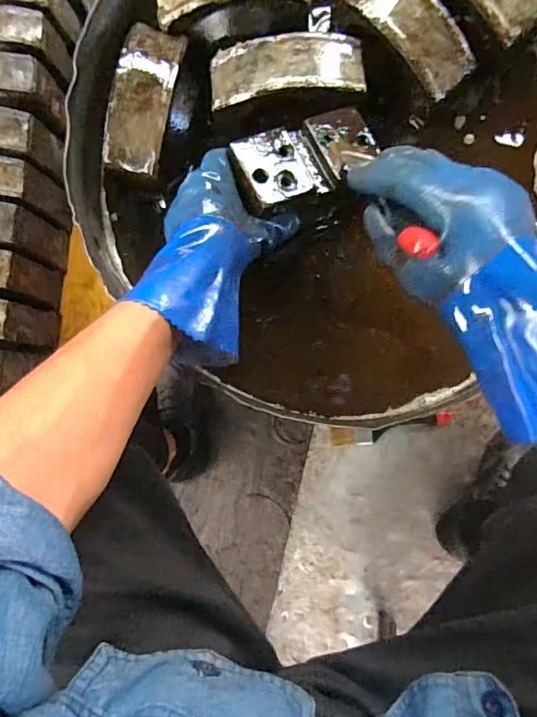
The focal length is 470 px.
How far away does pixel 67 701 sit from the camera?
0.215 metres

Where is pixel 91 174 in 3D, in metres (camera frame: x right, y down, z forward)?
(-0.201, -0.209, 0.541)

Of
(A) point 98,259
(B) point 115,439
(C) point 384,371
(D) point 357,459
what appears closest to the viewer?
(B) point 115,439

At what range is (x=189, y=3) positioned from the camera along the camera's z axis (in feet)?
1.635

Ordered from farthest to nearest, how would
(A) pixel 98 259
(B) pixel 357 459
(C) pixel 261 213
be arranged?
(B) pixel 357 459, (A) pixel 98 259, (C) pixel 261 213

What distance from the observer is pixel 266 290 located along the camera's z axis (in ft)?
1.942

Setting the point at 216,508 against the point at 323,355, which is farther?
the point at 216,508

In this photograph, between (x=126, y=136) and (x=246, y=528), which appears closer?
(x=126, y=136)

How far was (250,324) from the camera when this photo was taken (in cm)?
60.3

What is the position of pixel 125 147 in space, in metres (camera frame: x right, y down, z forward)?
(-0.148, -0.217, 0.492)

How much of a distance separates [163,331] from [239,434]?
1.679 ft

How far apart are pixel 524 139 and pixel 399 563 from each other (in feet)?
2.189

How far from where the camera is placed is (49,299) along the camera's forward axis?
904 millimetres

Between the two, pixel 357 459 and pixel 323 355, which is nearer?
pixel 323 355

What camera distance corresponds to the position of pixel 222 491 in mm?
860

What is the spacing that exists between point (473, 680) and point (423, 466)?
474 millimetres

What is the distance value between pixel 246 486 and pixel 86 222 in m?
0.535

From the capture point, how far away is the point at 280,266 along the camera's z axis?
1.908ft

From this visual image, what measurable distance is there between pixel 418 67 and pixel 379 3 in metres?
0.077

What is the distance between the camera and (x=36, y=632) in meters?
0.211

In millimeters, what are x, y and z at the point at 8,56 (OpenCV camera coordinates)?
(-424, -492, 786)

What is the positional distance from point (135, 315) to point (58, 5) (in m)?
0.794

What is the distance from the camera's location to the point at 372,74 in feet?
1.695
